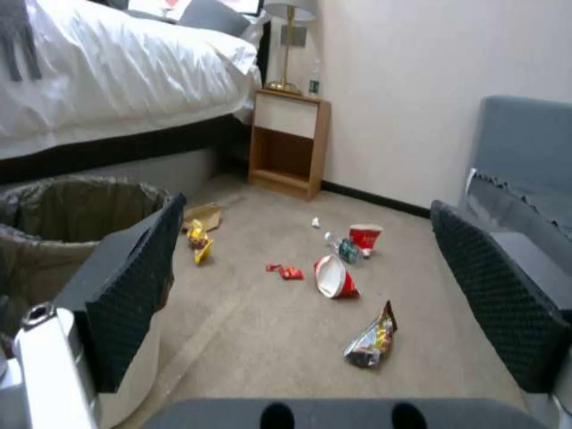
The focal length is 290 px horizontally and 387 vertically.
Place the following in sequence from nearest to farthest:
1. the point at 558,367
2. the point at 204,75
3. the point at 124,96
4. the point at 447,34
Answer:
the point at 558,367 < the point at 124,96 < the point at 204,75 < the point at 447,34

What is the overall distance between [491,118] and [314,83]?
2.922 ft

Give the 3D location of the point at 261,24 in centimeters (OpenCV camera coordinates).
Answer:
(-15.1, -84.2, 170.9)

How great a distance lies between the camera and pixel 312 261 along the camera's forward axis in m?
1.042

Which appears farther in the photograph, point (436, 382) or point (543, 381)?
point (436, 382)

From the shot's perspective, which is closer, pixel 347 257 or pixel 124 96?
pixel 124 96

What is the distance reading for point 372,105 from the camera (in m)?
1.664

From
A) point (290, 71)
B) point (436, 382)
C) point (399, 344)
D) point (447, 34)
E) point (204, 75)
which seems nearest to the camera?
point (436, 382)

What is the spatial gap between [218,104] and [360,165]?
89.6 cm

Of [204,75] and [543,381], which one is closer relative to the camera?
[543,381]

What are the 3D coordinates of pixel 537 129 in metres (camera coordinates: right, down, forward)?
(1.126, -0.282, 1.282)

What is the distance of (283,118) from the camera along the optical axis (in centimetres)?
154.4

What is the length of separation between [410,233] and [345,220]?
12.84 inches

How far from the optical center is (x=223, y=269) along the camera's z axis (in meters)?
0.912

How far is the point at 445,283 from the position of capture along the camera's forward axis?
3.507ft

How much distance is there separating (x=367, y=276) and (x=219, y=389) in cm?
62.8

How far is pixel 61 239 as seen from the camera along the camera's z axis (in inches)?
20.15

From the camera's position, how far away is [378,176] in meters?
1.741

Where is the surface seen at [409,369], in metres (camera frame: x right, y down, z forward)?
(0.285, 0.274, 0.669)

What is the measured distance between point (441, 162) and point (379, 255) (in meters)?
0.736

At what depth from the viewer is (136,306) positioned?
8.5 centimetres

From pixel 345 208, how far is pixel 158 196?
4.012 ft

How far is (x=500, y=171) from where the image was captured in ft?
4.491
